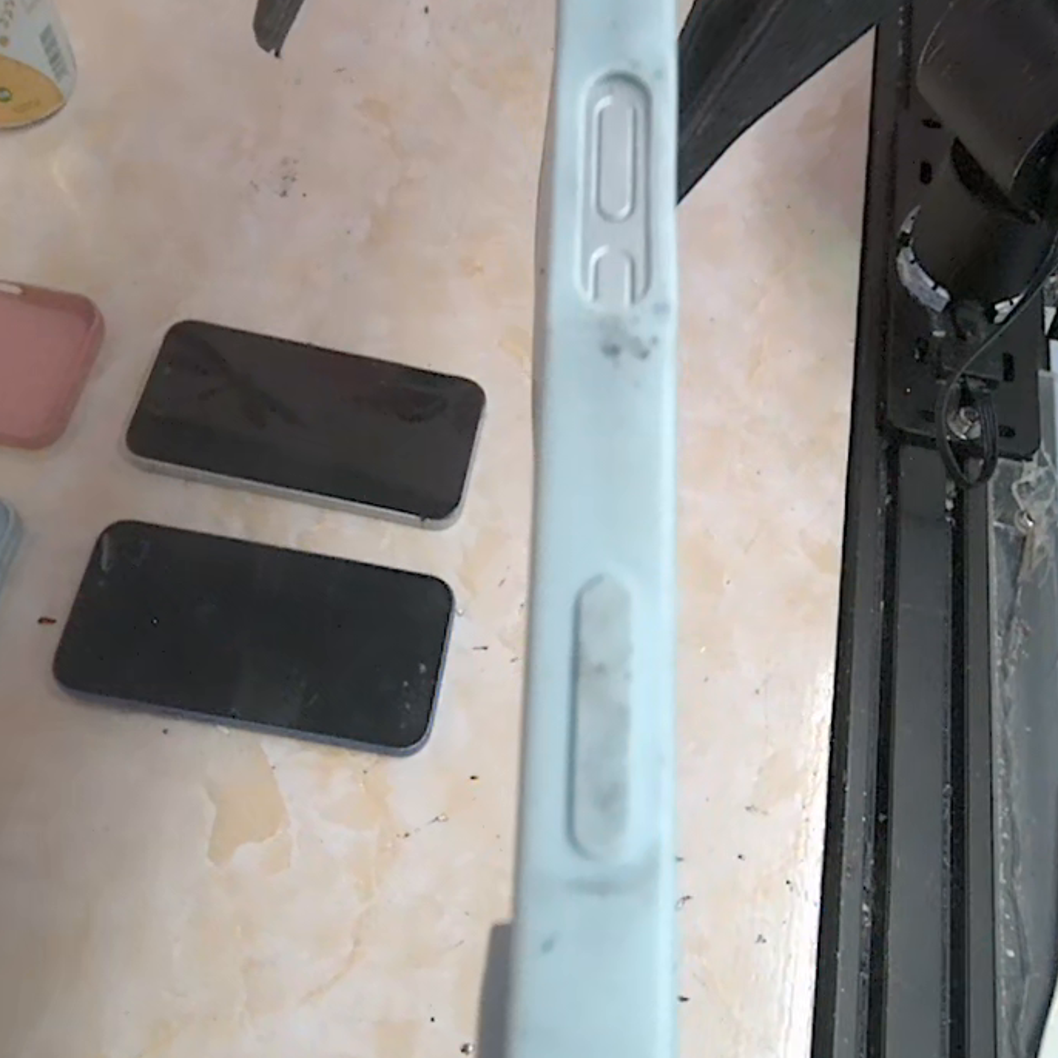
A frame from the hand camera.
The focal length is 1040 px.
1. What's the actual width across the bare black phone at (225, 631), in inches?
about 2.7 inches
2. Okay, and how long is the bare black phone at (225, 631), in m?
about 0.147 metres
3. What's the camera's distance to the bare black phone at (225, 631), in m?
about 0.407 metres
